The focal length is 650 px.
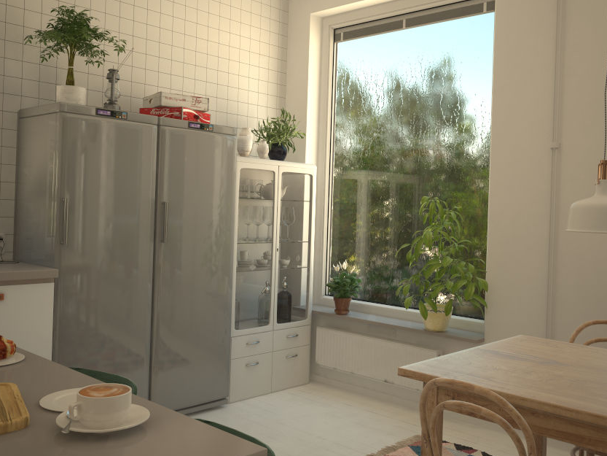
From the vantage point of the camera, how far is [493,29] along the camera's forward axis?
3.99 meters

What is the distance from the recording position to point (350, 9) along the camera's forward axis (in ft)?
15.5

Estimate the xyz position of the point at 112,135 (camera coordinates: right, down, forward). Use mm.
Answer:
(-1012, -492, 3459)

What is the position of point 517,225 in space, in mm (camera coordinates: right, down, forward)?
(1240, -17, 3696)

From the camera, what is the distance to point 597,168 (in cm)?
338

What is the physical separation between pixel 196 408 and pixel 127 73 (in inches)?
83.1

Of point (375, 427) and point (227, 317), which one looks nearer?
point (375, 427)

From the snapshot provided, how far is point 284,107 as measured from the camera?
5.06 m

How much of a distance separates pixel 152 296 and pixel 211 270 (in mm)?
412

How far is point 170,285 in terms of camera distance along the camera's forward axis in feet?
12.4

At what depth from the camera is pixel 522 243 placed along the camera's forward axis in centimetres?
368

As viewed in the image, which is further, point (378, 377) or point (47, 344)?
point (378, 377)

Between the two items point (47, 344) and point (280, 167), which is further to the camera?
point (280, 167)

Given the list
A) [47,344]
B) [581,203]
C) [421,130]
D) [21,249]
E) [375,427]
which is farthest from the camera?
[421,130]

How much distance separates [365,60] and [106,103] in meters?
1.87

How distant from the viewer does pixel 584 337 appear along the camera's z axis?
3.43 metres

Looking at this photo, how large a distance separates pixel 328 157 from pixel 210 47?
1.19 meters

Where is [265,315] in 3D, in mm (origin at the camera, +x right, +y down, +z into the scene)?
(-254, 589, 4394)

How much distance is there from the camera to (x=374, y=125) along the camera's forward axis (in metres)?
4.66

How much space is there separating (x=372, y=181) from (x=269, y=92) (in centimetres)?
107

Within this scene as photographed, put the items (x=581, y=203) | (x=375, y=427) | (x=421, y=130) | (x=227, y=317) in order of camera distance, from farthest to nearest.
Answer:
(x=421, y=130), (x=227, y=317), (x=375, y=427), (x=581, y=203)

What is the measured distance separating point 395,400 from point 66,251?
2300mm

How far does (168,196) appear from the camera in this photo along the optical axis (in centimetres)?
373
